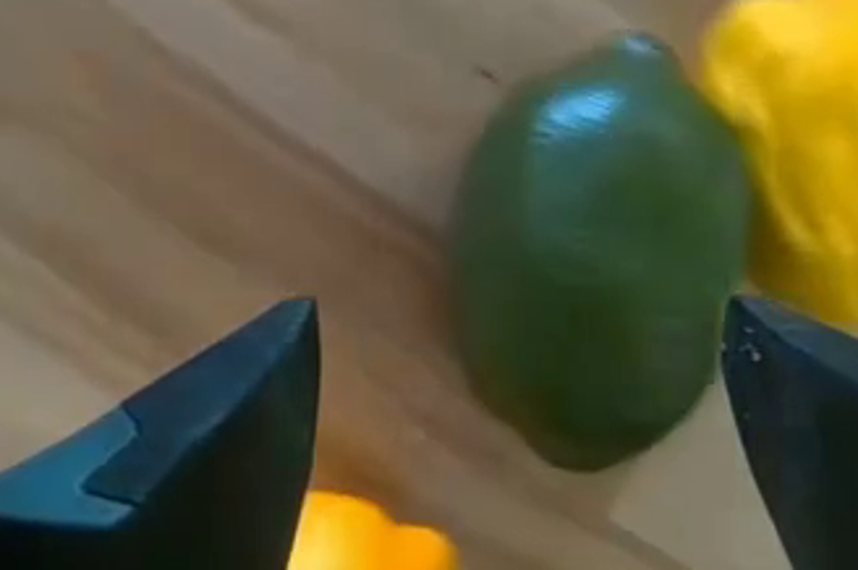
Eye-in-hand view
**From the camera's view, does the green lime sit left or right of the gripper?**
right

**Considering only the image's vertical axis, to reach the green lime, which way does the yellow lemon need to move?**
down

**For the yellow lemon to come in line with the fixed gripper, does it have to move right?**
nope

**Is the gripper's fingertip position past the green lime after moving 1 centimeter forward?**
nope

